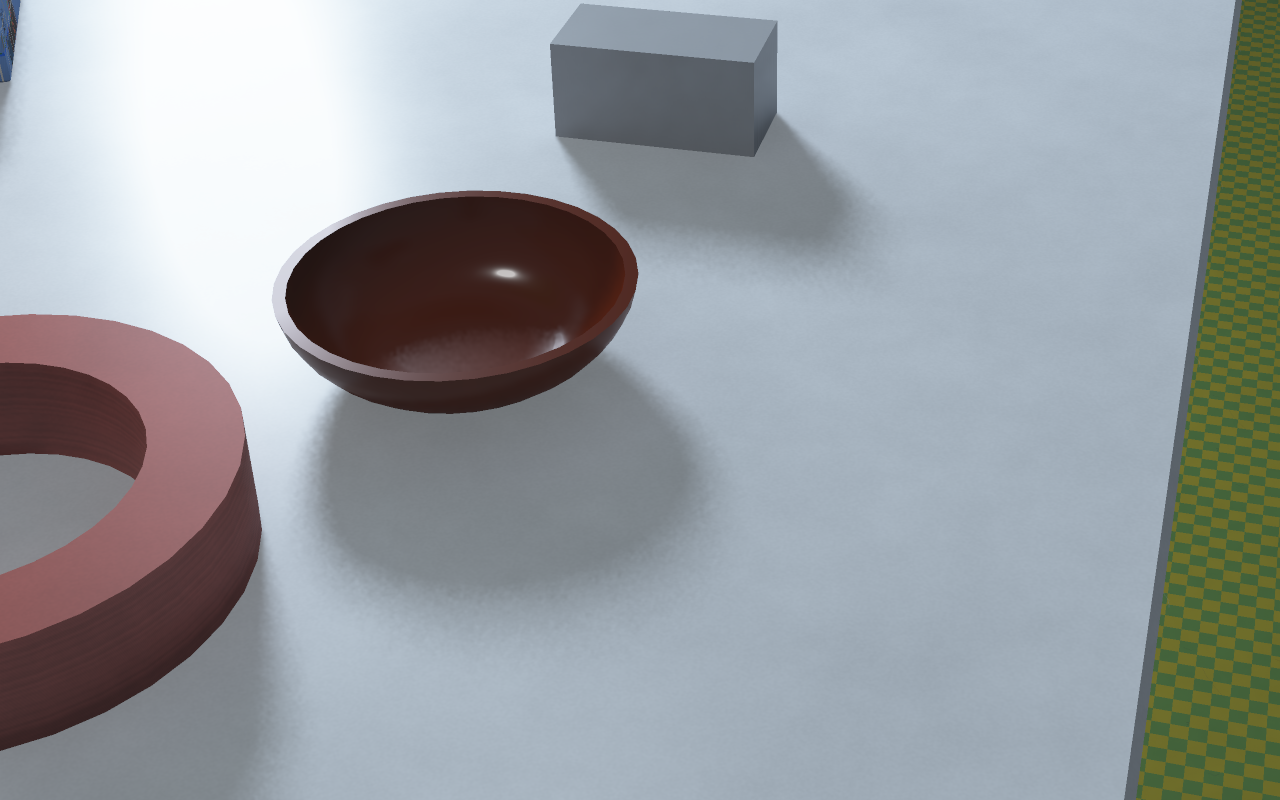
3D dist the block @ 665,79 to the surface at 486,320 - 4.1 inches
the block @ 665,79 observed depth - 21.0 inches
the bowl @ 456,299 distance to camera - 18.7 inches
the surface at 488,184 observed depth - 20.9 inches
